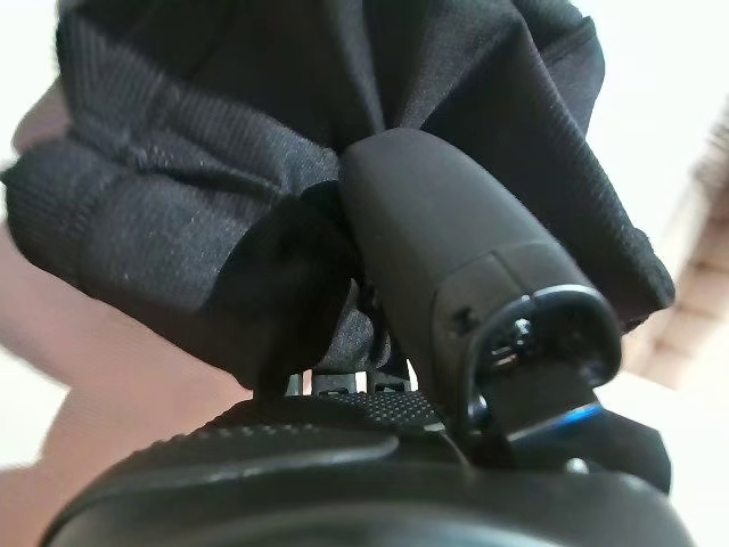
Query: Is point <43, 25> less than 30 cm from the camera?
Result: yes
